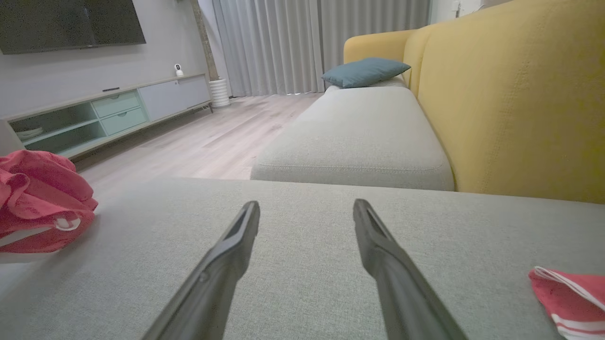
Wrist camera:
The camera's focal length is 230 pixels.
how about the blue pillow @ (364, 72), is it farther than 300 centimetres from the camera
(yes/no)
no
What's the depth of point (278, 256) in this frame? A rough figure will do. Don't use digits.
thirty centimetres
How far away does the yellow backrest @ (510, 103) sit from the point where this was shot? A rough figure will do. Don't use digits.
forty centimetres
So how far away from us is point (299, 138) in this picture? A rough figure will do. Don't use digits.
seventy-five centimetres
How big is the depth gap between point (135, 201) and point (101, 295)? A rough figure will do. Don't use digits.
twenty-one centimetres
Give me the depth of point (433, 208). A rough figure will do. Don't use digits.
thirty-six centimetres
